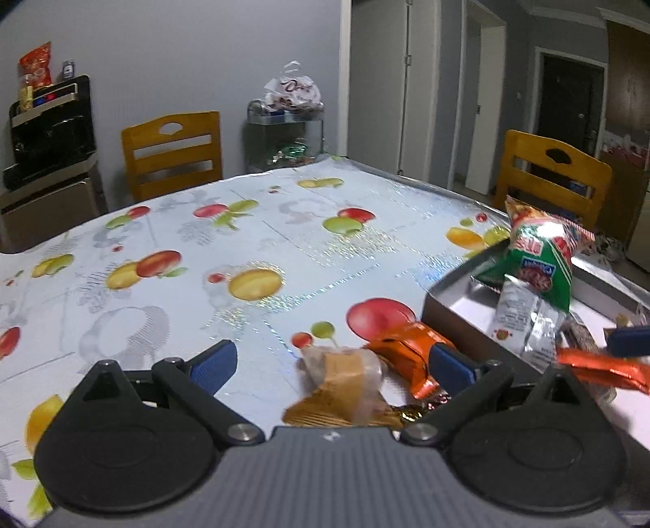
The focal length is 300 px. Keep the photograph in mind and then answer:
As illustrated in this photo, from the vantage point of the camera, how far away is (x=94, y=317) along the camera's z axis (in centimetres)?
23.7

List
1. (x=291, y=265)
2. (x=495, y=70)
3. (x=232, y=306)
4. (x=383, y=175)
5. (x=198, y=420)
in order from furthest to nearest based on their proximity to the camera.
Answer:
(x=495, y=70) > (x=383, y=175) > (x=291, y=265) > (x=232, y=306) > (x=198, y=420)

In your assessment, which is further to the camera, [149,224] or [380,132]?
[380,132]

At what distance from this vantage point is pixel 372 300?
0.905 ft

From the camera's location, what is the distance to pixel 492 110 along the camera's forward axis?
8.477 ft

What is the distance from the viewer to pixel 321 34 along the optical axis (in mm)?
1261

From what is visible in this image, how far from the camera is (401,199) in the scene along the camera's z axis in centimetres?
48.7

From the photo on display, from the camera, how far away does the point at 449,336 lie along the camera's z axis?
0.211m

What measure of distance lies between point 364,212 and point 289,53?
130.9 centimetres

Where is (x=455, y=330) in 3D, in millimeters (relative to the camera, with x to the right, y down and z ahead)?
(91, 42, 204)

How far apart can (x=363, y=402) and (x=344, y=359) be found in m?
0.026

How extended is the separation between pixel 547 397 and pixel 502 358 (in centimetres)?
12.2

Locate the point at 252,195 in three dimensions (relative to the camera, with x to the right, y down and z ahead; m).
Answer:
(-0.137, -0.135, 0.509)

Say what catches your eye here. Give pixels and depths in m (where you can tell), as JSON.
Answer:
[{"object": "orange packet", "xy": [410, 353], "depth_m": 0.192}, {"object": "bag", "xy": [294, 92], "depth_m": 1.138}, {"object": "clear-wrapped brown pastry", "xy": [345, 377]}, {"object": "orange stick", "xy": [601, 365]}]

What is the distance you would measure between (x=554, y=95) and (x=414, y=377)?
4219mm

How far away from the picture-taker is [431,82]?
187.9 centimetres

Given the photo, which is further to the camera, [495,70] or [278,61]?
[495,70]

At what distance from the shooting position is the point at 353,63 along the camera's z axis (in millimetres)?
2250
